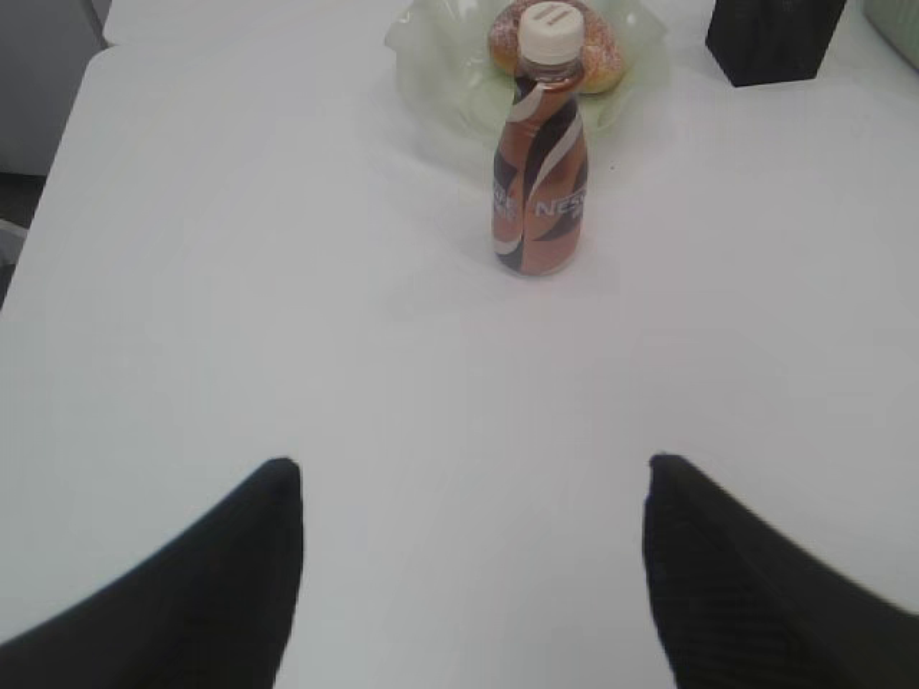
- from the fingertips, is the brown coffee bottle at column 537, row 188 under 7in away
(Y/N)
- N
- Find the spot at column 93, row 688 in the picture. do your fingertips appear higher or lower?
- higher
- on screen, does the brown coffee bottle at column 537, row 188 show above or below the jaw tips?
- above
